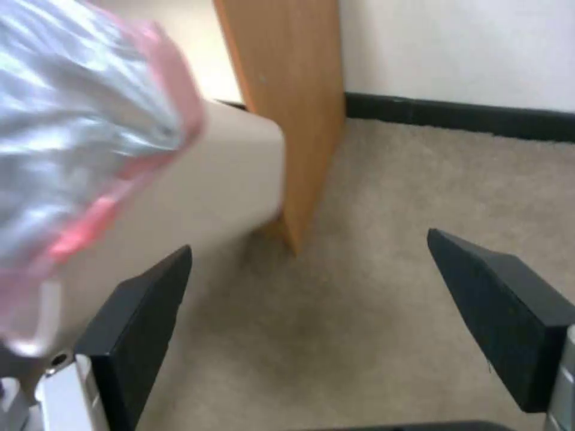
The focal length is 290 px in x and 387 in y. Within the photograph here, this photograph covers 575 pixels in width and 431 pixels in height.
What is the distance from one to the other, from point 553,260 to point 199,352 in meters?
0.624

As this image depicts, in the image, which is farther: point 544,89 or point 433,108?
point 433,108

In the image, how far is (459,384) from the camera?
42.5 cm

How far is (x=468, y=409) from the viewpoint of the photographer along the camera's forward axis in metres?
0.410

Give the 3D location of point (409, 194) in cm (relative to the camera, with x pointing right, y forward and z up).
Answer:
(24.9, 59.6, 2.8)

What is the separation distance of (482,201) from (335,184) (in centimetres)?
28.5

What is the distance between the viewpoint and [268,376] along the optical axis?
499 mm

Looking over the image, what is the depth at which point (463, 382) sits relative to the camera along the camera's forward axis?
425 mm

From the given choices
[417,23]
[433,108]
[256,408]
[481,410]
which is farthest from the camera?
[433,108]

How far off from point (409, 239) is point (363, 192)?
12.4 centimetres

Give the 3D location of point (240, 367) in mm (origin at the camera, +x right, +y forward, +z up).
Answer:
(-84, 517, -207)

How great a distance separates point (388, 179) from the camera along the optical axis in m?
0.625

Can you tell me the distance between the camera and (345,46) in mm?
636

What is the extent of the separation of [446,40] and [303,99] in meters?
0.288

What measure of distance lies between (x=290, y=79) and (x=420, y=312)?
0.358 metres

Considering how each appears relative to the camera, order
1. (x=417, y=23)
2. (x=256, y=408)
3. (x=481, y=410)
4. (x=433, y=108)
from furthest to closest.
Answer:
(x=433, y=108) > (x=417, y=23) > (x=256, y=408) > (x=481, y=410)

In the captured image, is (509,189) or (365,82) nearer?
(509,189)

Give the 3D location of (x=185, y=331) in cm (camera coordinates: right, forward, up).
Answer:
(-20.3, 57.9, -17.9)

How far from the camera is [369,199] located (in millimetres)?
615

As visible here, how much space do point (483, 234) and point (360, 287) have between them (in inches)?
9.10

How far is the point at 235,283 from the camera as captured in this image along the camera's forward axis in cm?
59.5

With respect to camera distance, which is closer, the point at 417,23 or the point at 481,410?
the point at 481,410

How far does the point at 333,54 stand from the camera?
599 mm
